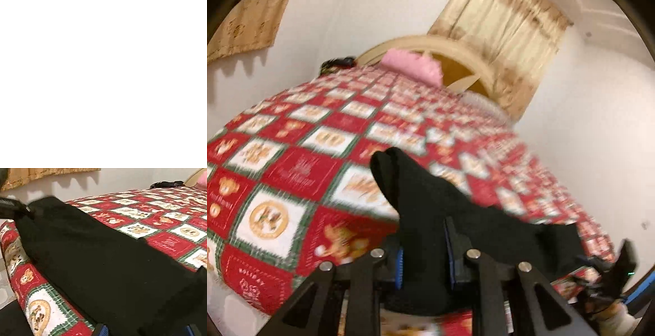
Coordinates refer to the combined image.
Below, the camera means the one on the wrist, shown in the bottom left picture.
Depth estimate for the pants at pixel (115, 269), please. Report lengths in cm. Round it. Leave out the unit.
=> 24
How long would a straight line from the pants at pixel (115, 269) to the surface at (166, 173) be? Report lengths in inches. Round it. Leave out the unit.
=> 85
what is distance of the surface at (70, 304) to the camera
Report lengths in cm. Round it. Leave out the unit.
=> 20
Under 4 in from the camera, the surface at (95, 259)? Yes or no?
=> No.
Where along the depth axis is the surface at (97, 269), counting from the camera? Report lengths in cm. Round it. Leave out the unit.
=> 24
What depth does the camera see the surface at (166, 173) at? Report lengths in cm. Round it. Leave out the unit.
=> 196
